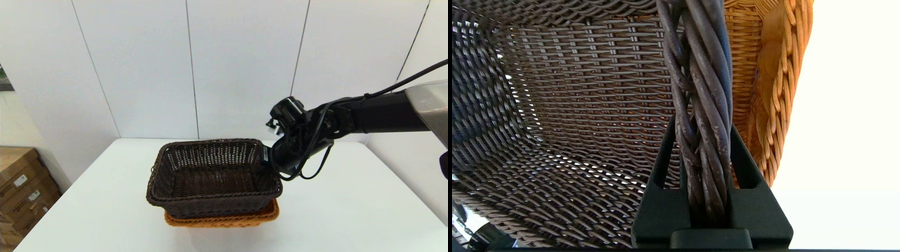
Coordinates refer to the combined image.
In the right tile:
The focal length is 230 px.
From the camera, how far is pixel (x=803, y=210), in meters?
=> 0.351 m.
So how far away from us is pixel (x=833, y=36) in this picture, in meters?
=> Pixel (x=833, y=36) sits about 0.254 m away.
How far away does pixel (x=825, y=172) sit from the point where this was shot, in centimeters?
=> Close to 31.8 cm.
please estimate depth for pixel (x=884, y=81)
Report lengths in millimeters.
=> Its depth is about 248 mm.
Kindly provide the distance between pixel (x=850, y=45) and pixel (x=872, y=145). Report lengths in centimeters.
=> My estimate is 12.8 cm.
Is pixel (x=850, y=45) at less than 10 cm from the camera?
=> No.
